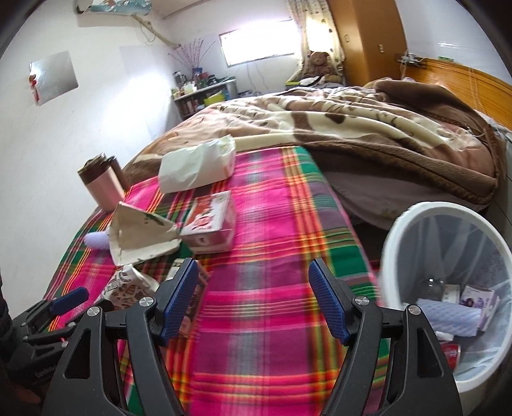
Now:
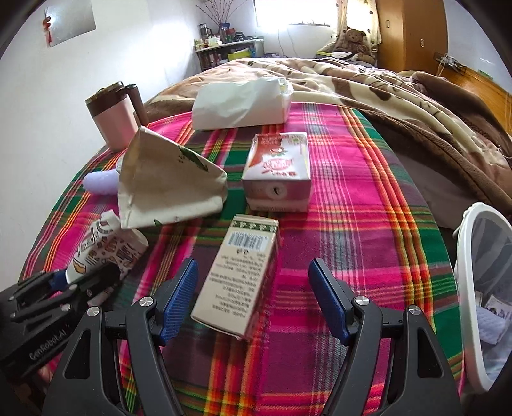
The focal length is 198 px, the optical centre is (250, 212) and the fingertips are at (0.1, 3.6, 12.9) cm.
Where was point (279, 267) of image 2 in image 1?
[207, 291]
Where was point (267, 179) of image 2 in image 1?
[194, 233]
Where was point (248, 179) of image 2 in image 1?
[183, 234]
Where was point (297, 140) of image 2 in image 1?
[221, 198]
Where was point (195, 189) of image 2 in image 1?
[158, 240]
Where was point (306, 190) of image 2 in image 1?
[222, 237]
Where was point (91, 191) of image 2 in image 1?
[91, 247]
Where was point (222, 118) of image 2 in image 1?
[180, 182]
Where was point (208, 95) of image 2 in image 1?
[168, 163]
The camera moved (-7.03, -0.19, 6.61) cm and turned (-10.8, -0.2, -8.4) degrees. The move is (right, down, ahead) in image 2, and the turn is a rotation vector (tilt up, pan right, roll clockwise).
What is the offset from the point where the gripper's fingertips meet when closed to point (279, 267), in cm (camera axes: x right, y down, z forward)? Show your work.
Same point in image 1: (207, 291)
Lens distortion: too large to triangulate
Depth by eye ~ 13.1 cm
Right of the camera ~ 2.0 cm
Down from the camera ~ 3.8 cm
From the fingertips = (right, down, depth) - fingertips = (2.0, 3.8, 13.1) - (0.1, 3.6, 12.9) = (1.9, 0.2, 0.2) cm
Would the fingertips close on that exact spot? yes
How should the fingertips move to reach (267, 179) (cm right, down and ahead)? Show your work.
Same point in image 1: (194, 233)
Lens distortion: small
Corrected for the turn = (194, 233) rotated by (10.8, 0.2, 8.4) degrees = (195, 187)
Disparity in x = 195 - 267 = -72 px
Pixels from centre = 195 - 250 = -55 px
Depth = (focal length * move right - pixels from centre * move ahead) / disparity = (198 * (-7.03) - (-55) * 6.61) / (-72) = (-1391.94 - (-363.55)) / (-72) = -1028.39 / (-72) = 14.3 cm
Right of the camera = (x - centre x) * depth / focal length = (267 - 250) * 14.3 / 198 = 1.2 cm
Down from the camera = (y - centre y) * depth / focal length = (179 - 212) * 14.3 / 198 = -2.4 cm
From the fingertips = (right, down, depth) - fingertips = (1.2, -2.4, 14.3) - (0.1, 3.6, 12.9) = (1.1, -6.0, 1.4) cm
Would the fingertips close on that exact spot? no
